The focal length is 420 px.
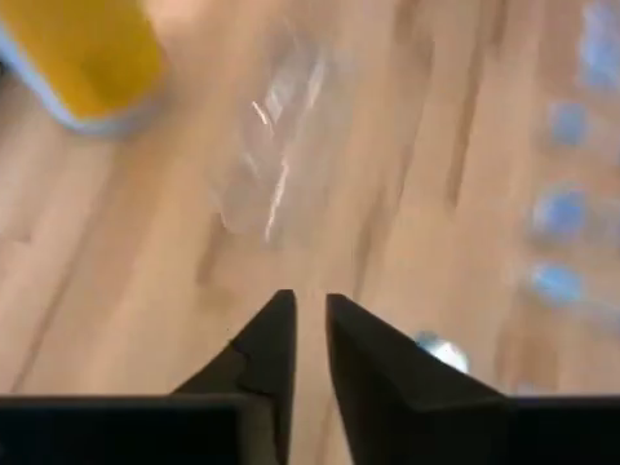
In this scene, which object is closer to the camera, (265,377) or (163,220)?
(265,377)

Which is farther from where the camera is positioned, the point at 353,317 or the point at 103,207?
the point at 103,207

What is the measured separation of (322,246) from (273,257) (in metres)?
0.038

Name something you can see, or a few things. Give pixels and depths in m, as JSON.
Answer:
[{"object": "toothbrushing station", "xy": [277, 168], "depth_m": 0.337}]

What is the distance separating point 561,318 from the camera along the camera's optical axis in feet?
1.020

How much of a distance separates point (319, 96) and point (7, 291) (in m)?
0.292

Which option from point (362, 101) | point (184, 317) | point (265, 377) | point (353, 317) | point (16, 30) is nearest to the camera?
point (265, 377)

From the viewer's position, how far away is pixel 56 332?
0.940 ft

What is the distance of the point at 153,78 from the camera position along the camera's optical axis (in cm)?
32.4

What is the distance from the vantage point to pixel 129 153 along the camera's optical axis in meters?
0.334

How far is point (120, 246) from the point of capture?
0.310 m

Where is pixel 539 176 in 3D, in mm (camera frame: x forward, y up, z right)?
(346, 44, 180)

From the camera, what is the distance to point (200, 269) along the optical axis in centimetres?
30.8

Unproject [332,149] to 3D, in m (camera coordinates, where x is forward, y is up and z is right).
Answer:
(0.345, 0.068, 0.018)

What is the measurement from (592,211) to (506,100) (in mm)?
112

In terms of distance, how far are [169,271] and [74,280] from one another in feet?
0.238

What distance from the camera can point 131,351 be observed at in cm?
28.6

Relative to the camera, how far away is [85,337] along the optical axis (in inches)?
11.30
